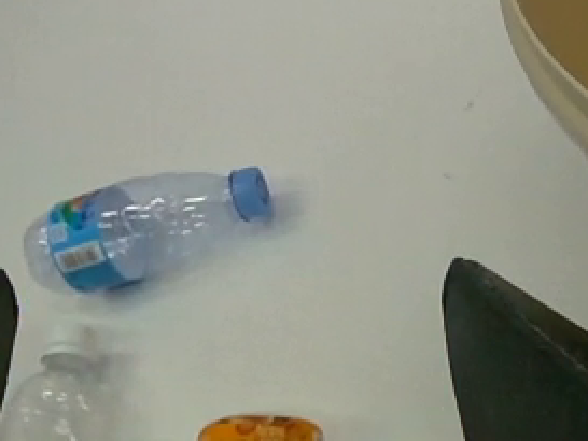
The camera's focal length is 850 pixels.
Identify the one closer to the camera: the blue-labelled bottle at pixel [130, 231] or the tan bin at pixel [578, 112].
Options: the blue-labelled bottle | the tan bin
the tan bin
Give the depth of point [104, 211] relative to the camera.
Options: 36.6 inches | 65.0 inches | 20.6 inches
20.6 inches
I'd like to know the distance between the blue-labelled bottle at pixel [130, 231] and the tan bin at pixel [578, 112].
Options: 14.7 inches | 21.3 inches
14.7 inches
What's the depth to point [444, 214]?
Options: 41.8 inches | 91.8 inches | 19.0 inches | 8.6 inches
19.0 inches
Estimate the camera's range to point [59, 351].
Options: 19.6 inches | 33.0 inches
19.6 inches
